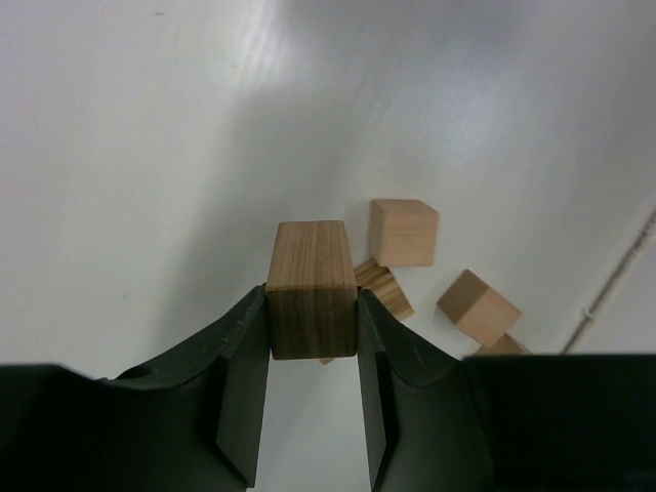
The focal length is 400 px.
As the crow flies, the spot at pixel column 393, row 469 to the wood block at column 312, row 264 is 8.1 cm.
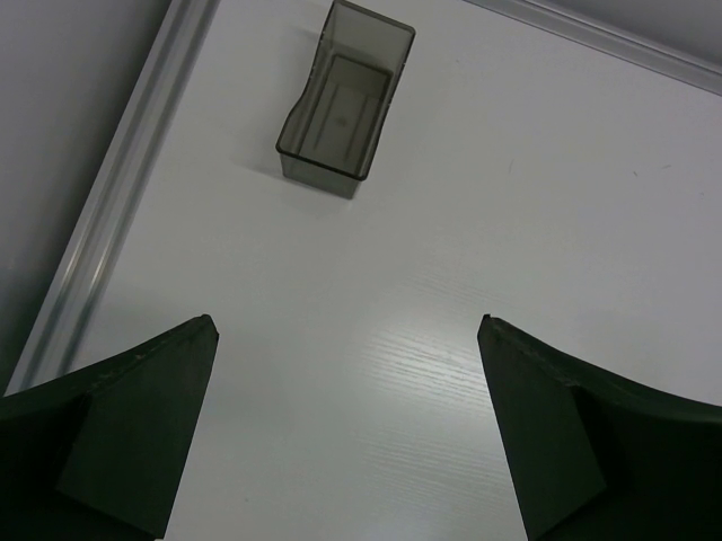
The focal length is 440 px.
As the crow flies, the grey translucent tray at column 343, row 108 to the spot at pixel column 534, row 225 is 22.9 cm.
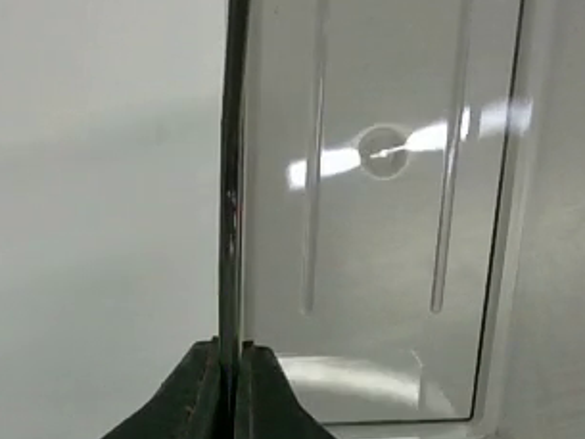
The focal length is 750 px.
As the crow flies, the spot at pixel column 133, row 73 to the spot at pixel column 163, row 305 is 14.7 cm.
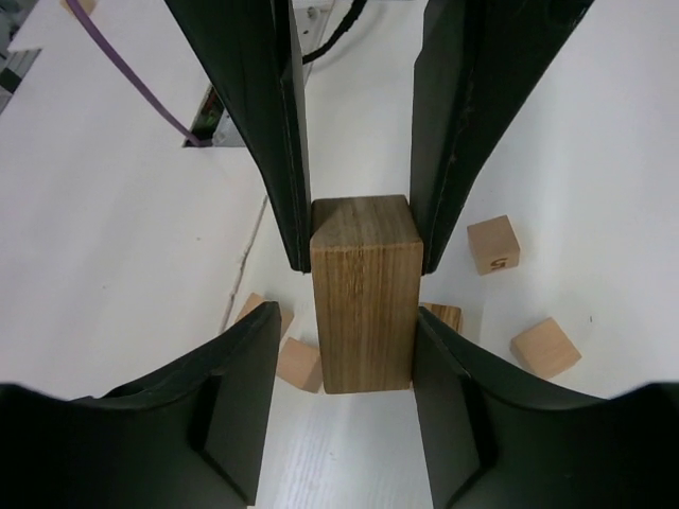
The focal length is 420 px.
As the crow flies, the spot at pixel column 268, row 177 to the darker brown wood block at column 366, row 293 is 4.3 cm.
